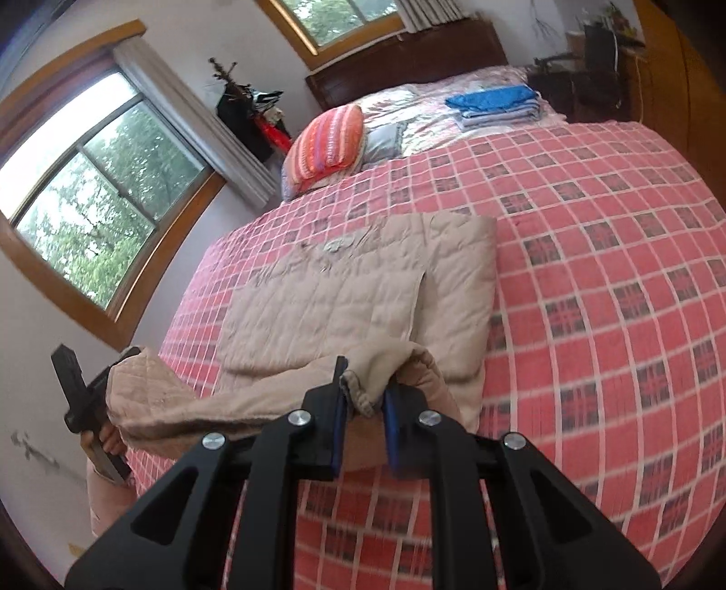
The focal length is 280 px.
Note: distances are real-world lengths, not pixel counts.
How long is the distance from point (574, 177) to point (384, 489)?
53.1cm

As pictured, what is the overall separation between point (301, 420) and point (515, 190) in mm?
460

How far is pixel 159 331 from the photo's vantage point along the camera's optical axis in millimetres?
1277

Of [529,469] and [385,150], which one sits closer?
[529,469]

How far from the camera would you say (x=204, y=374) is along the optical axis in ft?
1.744

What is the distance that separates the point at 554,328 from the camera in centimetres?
24.6

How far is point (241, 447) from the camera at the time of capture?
0.228 ft

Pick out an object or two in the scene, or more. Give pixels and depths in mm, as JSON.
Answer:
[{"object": "bed", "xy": [590, 254], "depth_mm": 263}]

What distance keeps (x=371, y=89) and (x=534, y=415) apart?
2699mm

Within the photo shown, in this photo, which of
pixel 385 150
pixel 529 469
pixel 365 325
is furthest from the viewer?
pixel 385 150

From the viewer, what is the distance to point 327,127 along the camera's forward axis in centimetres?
132.2

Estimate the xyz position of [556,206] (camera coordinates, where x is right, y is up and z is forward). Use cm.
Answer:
(28.7, 13.7, 32.9)

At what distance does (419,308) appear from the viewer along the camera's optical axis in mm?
322

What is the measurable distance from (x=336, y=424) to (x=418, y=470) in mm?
27

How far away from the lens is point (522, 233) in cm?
33.1

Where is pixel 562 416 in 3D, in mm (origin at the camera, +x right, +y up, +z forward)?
(192, -115, 202)

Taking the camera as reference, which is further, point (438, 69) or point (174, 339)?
point (438, 69)

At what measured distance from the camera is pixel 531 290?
0.281 metres
